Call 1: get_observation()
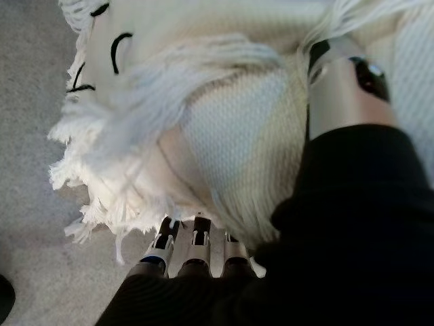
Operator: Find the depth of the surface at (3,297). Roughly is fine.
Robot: 23 cm.
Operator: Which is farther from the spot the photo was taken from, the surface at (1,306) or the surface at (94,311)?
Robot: The surface at (94,311).
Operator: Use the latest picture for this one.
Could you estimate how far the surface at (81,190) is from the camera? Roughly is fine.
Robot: 29 cm.
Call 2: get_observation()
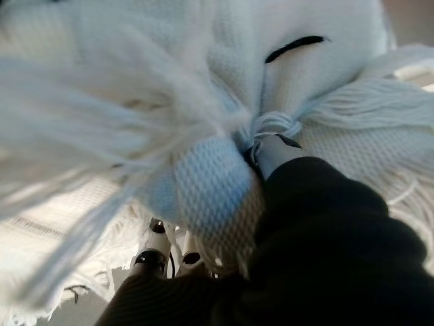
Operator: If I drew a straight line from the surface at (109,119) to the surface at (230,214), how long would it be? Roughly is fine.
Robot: 7 cm.
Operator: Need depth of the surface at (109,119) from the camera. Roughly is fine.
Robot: 9 cm.
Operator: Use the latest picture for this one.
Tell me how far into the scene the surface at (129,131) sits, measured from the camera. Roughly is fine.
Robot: 9 cm.
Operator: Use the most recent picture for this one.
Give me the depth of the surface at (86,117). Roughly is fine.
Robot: 9 cm.
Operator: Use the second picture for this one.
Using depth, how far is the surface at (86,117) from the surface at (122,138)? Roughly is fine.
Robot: 2 cm.
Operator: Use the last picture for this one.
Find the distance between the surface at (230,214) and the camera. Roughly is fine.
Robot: 8 cm.
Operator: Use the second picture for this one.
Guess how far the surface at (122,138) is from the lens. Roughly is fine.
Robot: 9 cm.
